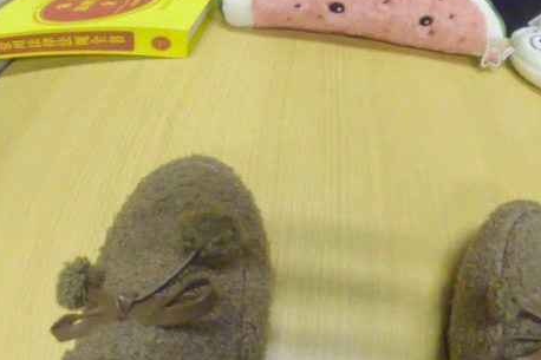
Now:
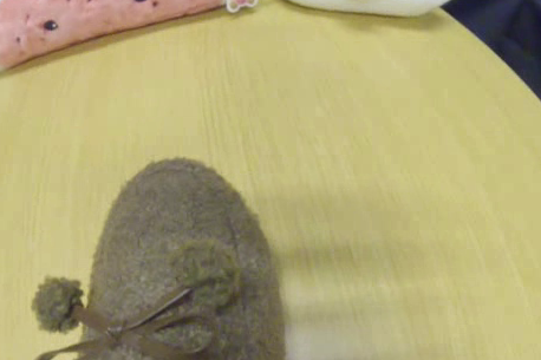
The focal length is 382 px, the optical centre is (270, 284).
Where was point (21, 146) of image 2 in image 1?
[310, 115]
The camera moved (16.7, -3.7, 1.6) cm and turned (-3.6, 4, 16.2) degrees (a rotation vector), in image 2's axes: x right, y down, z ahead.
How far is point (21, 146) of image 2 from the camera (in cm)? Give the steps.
Match in image 1: (310, 115)
Lens distortion: too large to triangulate
Depth by eye ≈ 23.7 cm
